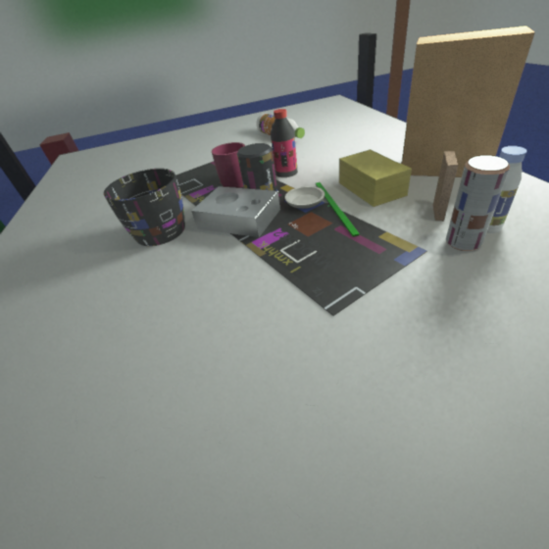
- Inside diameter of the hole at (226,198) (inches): 2.0
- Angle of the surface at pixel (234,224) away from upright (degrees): 0
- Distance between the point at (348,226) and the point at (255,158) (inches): 9.1
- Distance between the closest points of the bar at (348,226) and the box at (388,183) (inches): 1.6
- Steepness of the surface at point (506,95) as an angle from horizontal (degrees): 90
